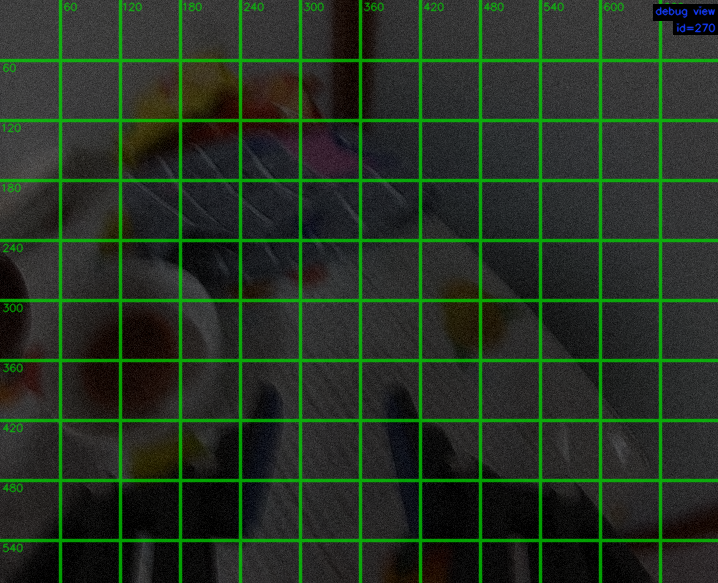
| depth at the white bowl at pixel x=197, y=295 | 19.6cm |
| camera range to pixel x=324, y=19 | 46.5cm |
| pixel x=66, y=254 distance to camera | 28.0cm |
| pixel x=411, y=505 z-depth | 7.4cm |
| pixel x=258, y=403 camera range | 10.3cm |
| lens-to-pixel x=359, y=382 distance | 23.0cm |
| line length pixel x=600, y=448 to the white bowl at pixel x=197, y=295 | 30.5cm |
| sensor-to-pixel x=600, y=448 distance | 20.4cm |
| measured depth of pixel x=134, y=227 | 24.9cm |
